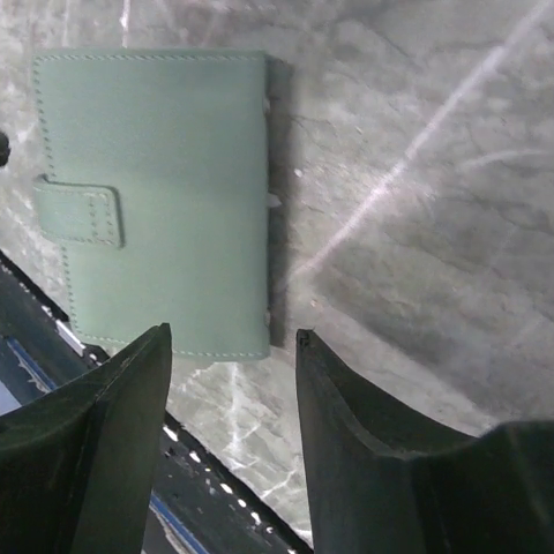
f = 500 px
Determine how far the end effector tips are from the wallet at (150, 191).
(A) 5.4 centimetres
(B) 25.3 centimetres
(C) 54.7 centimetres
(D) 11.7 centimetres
A
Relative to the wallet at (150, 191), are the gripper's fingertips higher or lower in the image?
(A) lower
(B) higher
A
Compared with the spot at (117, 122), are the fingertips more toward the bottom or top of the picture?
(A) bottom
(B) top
A
